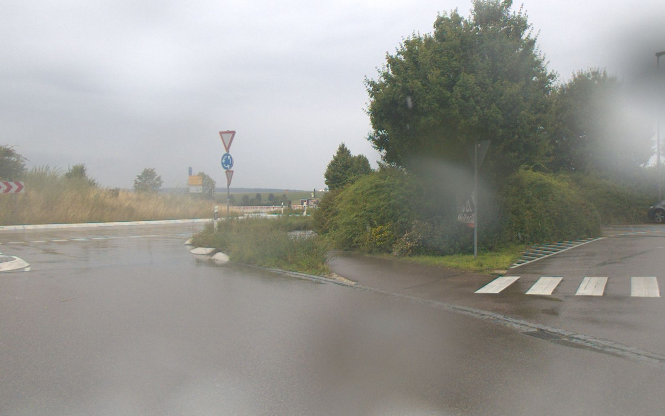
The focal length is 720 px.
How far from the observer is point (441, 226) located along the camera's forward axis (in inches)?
753

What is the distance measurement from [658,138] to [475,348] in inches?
1305

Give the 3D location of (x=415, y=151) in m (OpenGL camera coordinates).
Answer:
(2.14, 1.37, -18.37)

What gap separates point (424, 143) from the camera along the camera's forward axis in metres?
18.5

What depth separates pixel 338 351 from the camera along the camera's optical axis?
7.50 m

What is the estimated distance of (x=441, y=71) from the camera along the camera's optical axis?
17207mm

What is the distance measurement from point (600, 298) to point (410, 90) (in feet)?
27.7

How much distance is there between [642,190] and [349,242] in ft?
54.5

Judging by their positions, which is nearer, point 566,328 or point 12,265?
point 566,328

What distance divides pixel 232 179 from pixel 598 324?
1895 cm

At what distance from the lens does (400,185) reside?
74.7 ft

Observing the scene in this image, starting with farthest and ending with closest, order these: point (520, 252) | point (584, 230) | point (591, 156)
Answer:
1. point (591, 156)
2. point (584, 230)
3. point (520, 252)

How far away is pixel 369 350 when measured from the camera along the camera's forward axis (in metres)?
7.64

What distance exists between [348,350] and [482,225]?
1175 centimetres

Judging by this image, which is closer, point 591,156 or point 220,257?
point 220,257

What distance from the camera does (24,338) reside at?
28.2 ft

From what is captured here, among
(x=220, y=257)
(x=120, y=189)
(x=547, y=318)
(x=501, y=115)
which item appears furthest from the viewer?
(x=120, y=189)

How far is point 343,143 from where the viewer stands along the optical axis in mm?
76627

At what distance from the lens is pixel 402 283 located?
1300 centimetres

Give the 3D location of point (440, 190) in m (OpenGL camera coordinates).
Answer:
(3.28, 0.50, -21.84)

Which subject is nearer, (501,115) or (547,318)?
(547,318)

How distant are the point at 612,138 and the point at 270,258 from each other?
926 inches

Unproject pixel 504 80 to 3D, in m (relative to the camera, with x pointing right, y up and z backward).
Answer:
(4.16, 2.94, -17.31)
